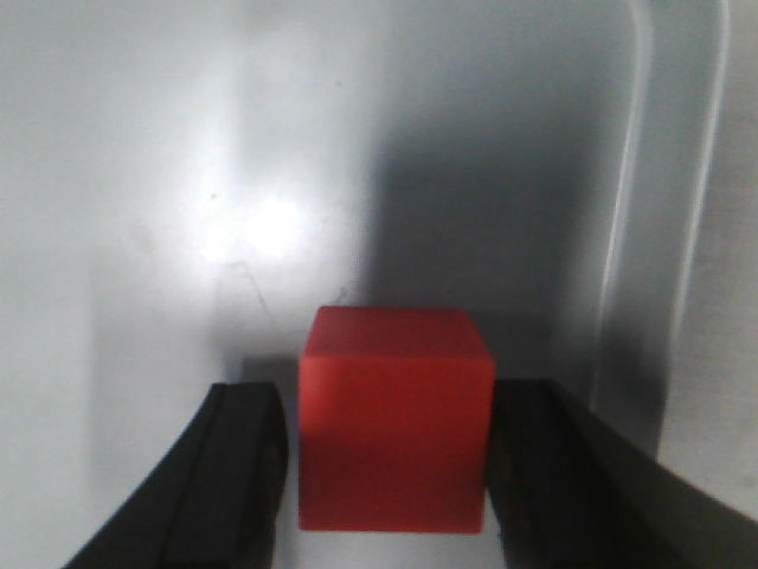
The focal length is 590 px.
Prompt: I'd like to know the width of the red block near x=398, y=379.
Response: Roughly 3.4 cm.

Prompt: What depth does the camera see the red block near x=398, y=379 at?
Response: Roughly 10.5 cm.

